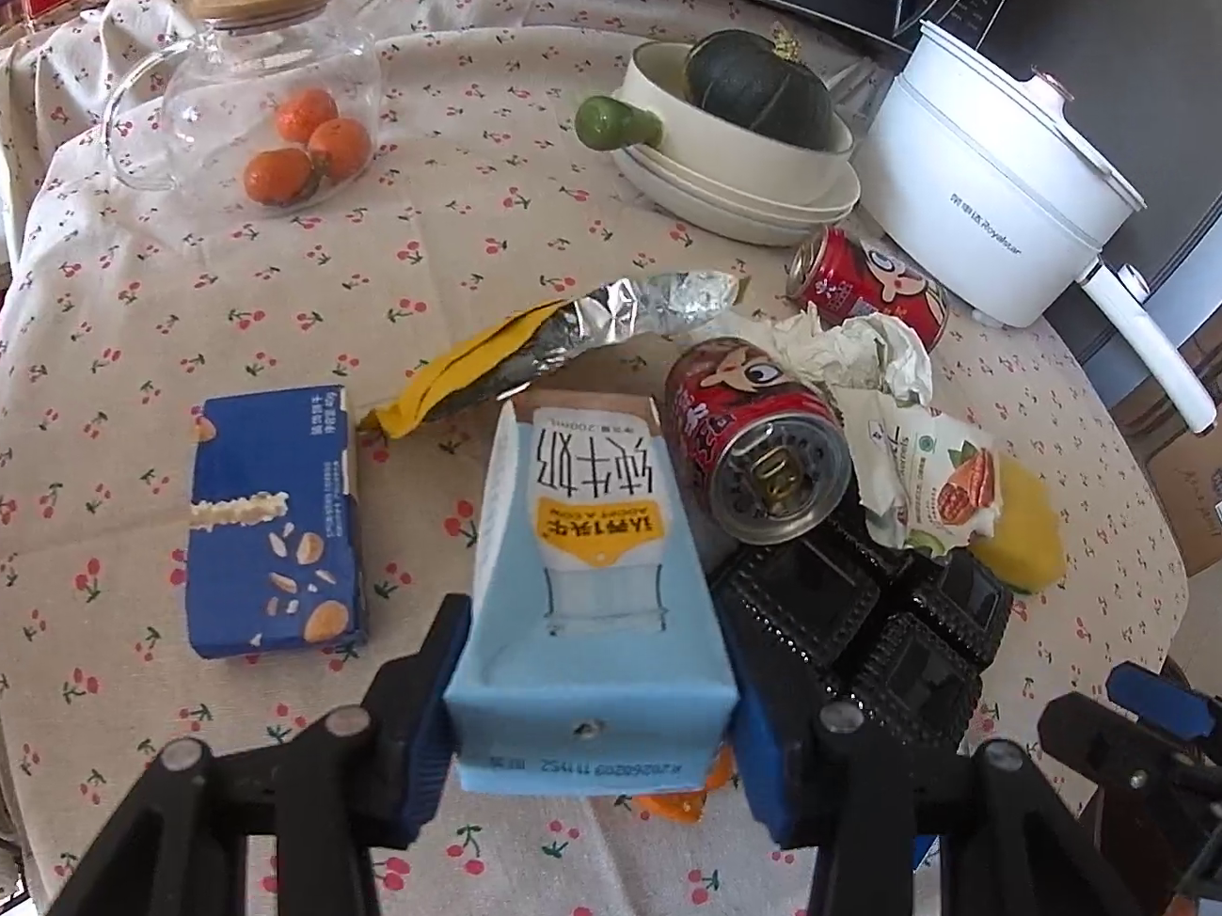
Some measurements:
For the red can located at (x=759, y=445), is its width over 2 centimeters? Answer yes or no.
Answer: yes
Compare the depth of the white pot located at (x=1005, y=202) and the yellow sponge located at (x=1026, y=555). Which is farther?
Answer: the white pot
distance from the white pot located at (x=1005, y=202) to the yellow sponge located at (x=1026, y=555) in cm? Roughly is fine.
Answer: around 25 centimeters
